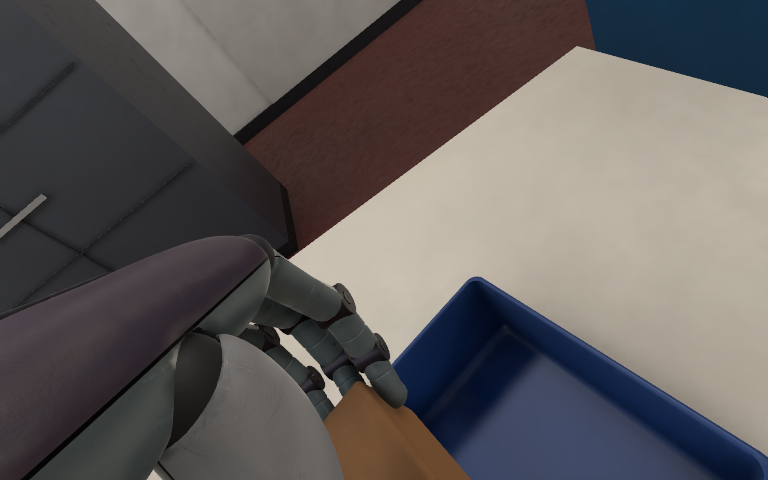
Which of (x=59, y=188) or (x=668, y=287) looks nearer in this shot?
(x=668, y=287)

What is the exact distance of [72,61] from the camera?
1379 mm

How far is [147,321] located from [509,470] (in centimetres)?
30.9

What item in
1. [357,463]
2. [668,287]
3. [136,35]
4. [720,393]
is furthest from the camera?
[136,35]

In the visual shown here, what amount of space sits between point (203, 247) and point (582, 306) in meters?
0.336

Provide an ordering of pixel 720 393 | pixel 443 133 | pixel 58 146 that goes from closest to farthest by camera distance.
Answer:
pixel 720 393, pixel 58 146, pixel 443 133

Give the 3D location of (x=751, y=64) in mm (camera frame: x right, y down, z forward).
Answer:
(900, -430, 956)

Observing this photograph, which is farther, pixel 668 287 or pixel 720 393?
pixel 668 287

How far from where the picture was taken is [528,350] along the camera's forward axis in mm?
343

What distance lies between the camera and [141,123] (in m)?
1.551

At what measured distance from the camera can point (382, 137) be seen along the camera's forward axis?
2366 millimetres

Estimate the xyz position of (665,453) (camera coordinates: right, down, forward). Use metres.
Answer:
(0.184, 0.140, 0.255)

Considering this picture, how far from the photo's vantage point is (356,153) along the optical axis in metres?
2.422

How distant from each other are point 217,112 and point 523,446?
12.918ft

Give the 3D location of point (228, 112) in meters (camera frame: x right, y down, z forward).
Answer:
(-1.451, -1.190, 3.642)

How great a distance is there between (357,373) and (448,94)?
2279mm

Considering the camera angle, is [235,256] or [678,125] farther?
[678,125]

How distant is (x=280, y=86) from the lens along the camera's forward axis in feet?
11.854

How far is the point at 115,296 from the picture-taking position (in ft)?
0.235

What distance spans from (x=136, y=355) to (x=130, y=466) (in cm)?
1.6

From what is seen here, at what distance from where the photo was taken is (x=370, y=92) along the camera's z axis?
9.488ft

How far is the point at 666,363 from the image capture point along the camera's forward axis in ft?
0.946

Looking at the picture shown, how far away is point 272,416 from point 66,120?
74.40 inches
